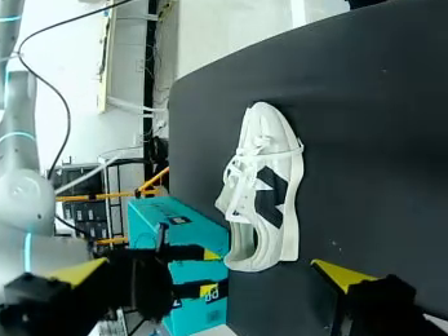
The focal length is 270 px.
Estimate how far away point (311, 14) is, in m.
1.19
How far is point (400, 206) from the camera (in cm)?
27.8
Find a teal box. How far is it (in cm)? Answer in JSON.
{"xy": [190, 228], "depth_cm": 64.8}
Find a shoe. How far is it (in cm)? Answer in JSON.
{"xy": [265, 172], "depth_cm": 42.2}
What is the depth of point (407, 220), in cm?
26.8
